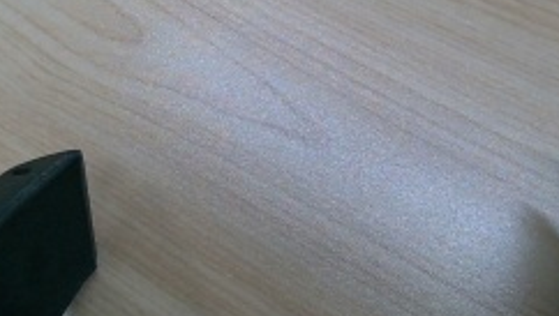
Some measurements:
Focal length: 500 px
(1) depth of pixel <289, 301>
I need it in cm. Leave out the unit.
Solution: 9.4
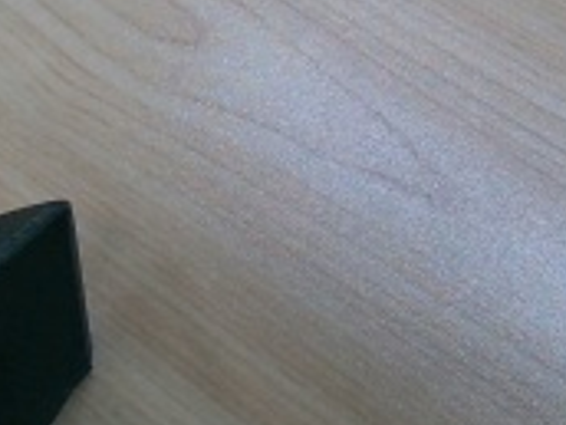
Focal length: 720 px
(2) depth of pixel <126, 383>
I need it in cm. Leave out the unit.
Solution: 9.9
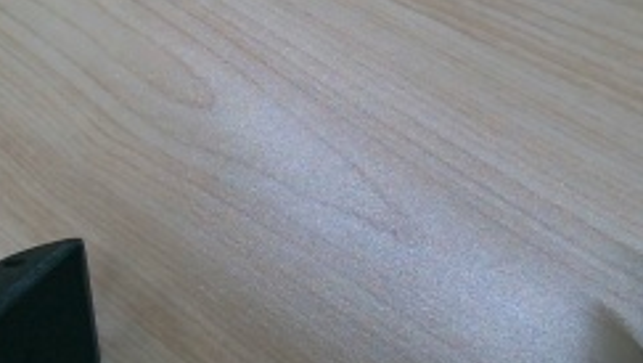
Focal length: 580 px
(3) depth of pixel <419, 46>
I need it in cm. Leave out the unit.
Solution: 13.0
